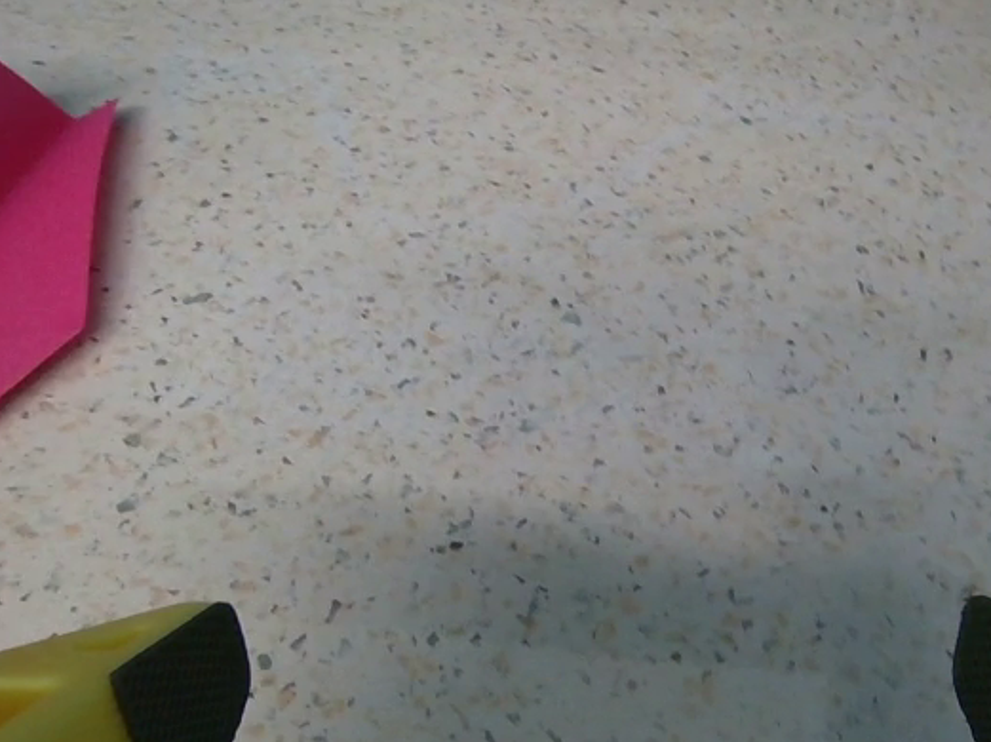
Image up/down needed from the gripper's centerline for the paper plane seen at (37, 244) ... up
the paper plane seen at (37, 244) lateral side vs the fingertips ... left
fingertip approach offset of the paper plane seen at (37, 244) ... 13 cm
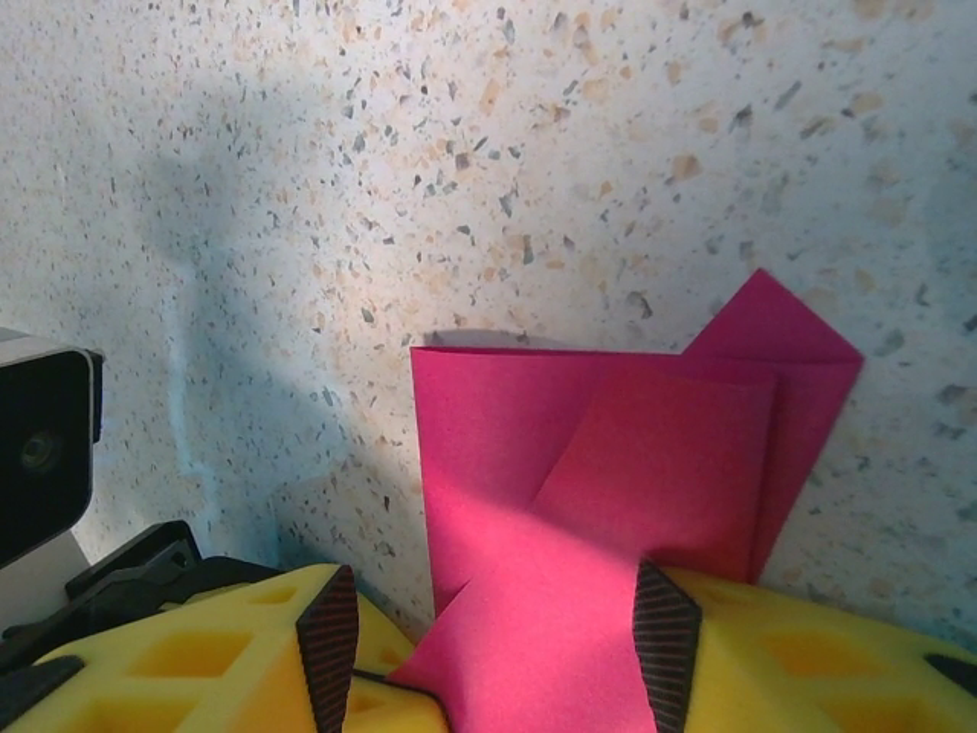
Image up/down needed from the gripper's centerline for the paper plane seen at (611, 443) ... up
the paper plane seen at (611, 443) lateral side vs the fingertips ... right
